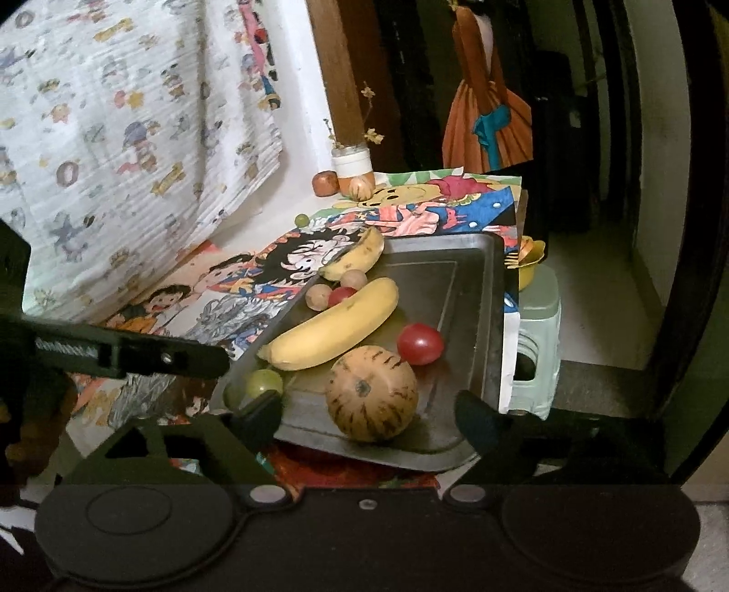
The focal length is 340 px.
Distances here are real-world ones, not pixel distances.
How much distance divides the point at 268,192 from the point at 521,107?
1085 mm

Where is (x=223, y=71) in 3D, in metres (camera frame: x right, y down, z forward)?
(-0.269, -0.449, 0.469)

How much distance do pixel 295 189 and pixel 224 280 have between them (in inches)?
14.94

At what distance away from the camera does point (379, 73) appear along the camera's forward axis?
2.350 ft

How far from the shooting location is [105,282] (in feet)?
1.20

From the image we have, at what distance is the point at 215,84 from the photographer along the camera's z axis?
0.47 m

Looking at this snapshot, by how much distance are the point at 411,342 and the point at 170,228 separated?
0.43 m

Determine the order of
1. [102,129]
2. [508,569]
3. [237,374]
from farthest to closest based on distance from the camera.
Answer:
[102,129], [237,374], [508,569]

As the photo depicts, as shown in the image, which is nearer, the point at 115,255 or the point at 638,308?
the point at 115,255

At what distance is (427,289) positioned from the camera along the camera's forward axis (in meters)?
0.33

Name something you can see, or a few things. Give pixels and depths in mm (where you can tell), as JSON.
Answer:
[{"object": "metal tray", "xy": [460, 283], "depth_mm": 320}, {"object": "green grape", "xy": [264, 381]}, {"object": "small banana", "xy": [356, 255], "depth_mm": 373}, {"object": "pale green stool", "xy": [533, 346], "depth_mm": 733}, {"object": "big banana", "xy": [333, 326], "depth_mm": 260}, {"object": "striped yellow melon", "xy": [372, 394]}]

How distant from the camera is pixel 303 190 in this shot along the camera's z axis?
757 mm

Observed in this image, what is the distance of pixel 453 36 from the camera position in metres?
0.79

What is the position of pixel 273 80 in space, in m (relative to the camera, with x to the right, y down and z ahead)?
(-0.209, -0.512, 0.598)

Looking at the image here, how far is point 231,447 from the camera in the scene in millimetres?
73

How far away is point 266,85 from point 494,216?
0.55 metres

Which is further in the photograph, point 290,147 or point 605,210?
point 605,210

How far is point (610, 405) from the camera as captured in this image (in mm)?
809
